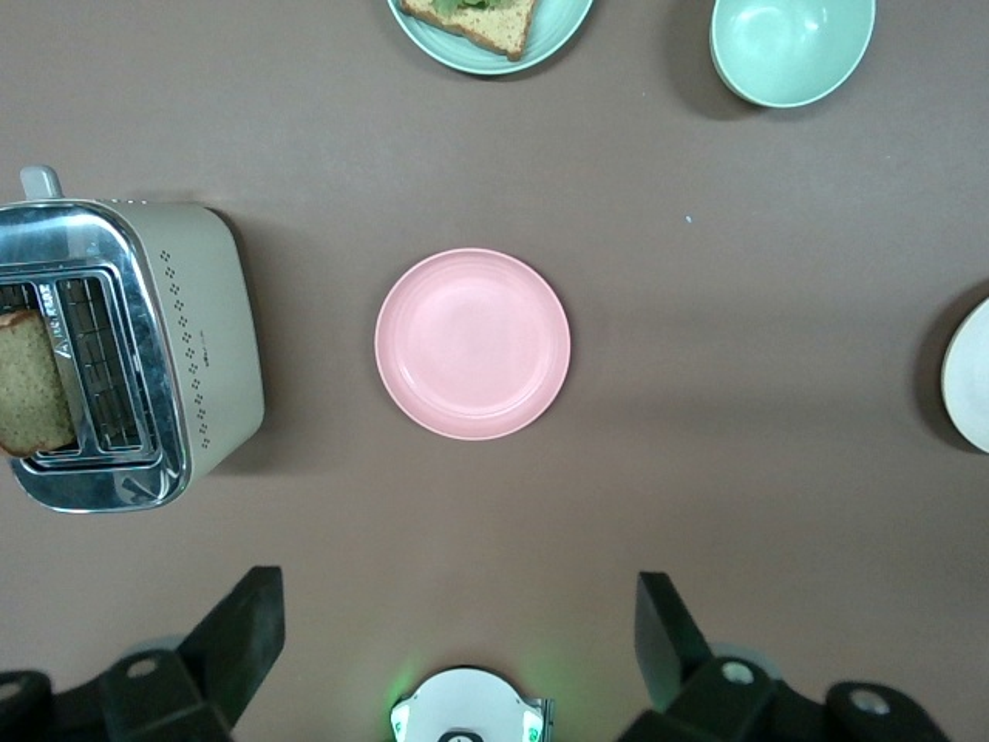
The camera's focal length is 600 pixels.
If you covered the left half of this photo with your hand, would most of the green bowl at x=781, y=53 still be visible?
(A) yes
(B) no
A
With the camera held level facing north, which way from centre lies the green bowl at x=781, y=53, east or west?
(A) west
(B) east
B
